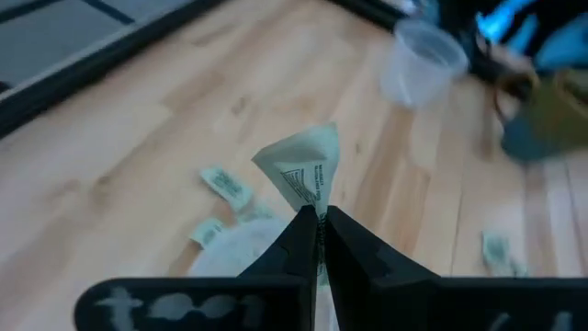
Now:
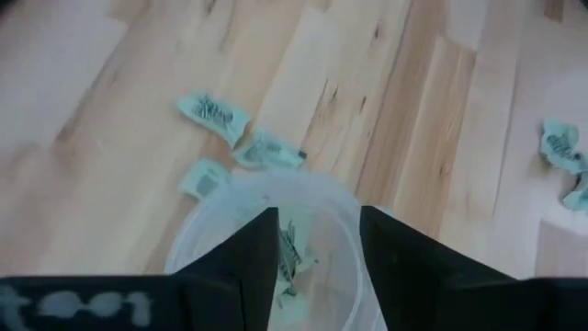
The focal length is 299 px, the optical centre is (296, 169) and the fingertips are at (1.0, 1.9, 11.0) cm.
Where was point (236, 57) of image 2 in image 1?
[250, 147]
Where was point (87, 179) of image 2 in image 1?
[113, 217]
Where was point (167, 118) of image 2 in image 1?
[189, 181]
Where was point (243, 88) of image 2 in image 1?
[252, 170]
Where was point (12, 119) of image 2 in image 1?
[67, 162]
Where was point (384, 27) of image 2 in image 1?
[363, 146]
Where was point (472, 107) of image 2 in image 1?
[428, 212]
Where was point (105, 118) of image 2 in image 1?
[139, 173]
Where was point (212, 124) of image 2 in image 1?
[224, 191]
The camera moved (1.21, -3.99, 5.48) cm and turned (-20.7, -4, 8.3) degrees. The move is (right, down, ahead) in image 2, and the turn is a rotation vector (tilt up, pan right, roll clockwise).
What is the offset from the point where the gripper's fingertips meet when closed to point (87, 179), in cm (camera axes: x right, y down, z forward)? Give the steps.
In image 1: (113, 217)
Lens distortion: small
Corrected for the turn = (113, 217) rotated by (20.7, 4, -8.3) degrees = (142, 132)
Disparity in x = 142 - 87 = 55 px
Pixels from centre = 142 - 296 = -154 px
Depth = (focal length × move right - pixels from centre × move ahead) / disparity = (299 × 1.21 - (-154) × 5.48) / 55 = (361.79 - (-843.92)) / 55 = 1205.71 / 55 = 21.9 cm
Right of the camera ≈ -15.5 cm
Down from the camera ≈ 0.8 cm
From the fingertips = (right, down, depth) - fingertips = (-15.5, 0.8, 21.9) - (1.0, 1.9, 11.0) = (-16.5, -1.1, 10.9) cm
Between the fingers? no
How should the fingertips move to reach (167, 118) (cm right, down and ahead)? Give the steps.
In image 1: (189, 181)
Lens distortion: small
Corrected for the turn = (189, 181) rotated by (20.7, 4, -8.3) degrees = (203, 86)
Disparity in x = 203 - 167 = 36 px
Pixels from centre = 203 - 296 = -93 px
Depth = (focal length × move right - pixels from centre × move ahead) / disparity = (299 × 1.21 - (-93) × 5.48) / 36 = (361.79 - (-509.64)) / 36 = 871.43 / 36 = 24.2 cm
Right of the camera = (x - centre x) × depth / focal length = (167 - 296) × 24.2 / 299 = -10.4 cm
Down from the camera = (y - centre y) × depth / focal length = (118 - 169) × 24.2 / 299 = -4.1 cm
From the fingertips = (right, down, depth) - fingertips = (-10.4, -4.1, 24.2) - (1.0, 1.9, 11.0) = (-11.4, -6.0, 13.2) cm
Between the fingers? no
